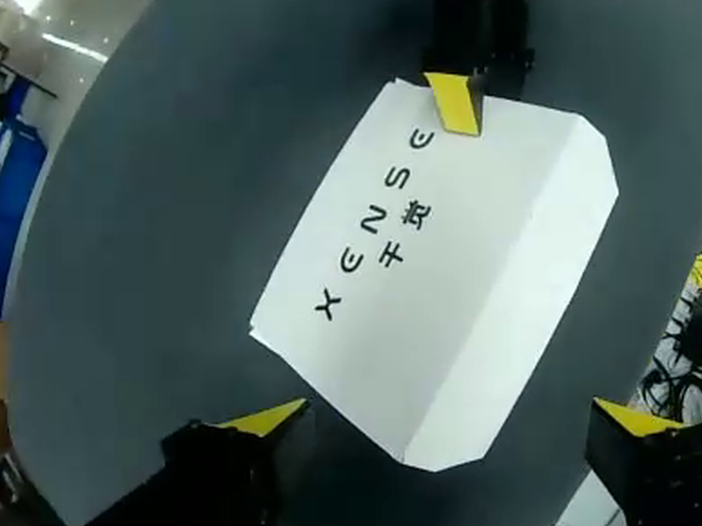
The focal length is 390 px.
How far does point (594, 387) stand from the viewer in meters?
0.23

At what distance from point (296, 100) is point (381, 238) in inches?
7.06

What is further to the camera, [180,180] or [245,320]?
[180,180]

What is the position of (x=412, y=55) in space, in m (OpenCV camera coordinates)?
(0.043, -0.179, 0.293)

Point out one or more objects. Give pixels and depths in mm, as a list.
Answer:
- box [443,283]: 176 mm

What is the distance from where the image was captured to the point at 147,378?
1.067 feet

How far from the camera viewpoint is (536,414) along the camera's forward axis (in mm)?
242

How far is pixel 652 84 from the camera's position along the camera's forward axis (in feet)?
0.79

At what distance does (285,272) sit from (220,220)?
0.11 metres

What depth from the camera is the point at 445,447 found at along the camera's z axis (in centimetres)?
18.0

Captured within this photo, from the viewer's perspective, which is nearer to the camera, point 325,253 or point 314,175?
point 325,253

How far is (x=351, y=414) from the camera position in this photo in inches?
7.29

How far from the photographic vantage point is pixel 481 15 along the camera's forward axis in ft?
0.49

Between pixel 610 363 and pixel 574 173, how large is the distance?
6.37 inches

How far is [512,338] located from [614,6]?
14.11 inches

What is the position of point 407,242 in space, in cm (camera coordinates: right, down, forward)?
(2.9, -1.1, 19.5)

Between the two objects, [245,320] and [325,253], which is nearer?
[325,253]

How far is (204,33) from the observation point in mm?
353
